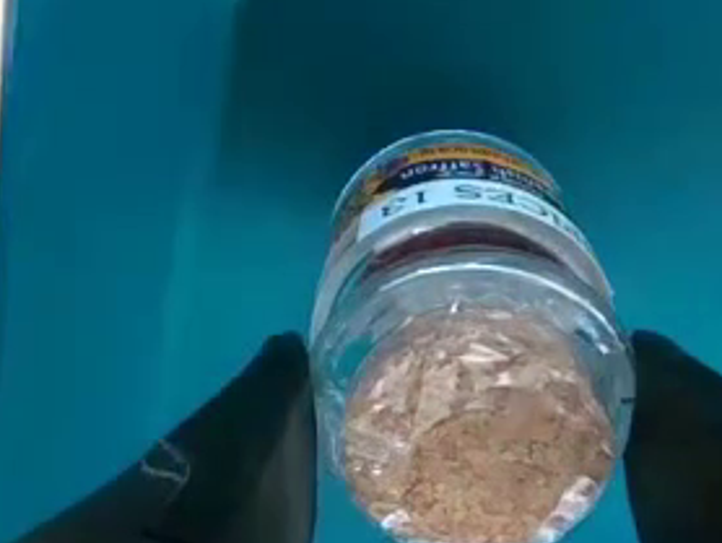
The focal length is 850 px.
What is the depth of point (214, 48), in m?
0.146
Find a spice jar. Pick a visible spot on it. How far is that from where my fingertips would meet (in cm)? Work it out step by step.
Where the fingertips would meet: pixel (486, 382), depth ≈ 10.9 cm
Spice jar: pixel (468, 341), depth ≈ 9.0 cm
Ahead = object depth − fingertip depth = 9.0 − 10.9 = -1.9 cm
Right of the fingertips ≈ -0.4 cm
Down from the fingertips ≈ -0.8 cm
Total distance = √(ahead² + right² + down²) = √((-1.9)² + (-0.4)² + (-0.8)²) = 2.1 cm
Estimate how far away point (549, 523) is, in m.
0.096
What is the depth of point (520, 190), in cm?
11.3
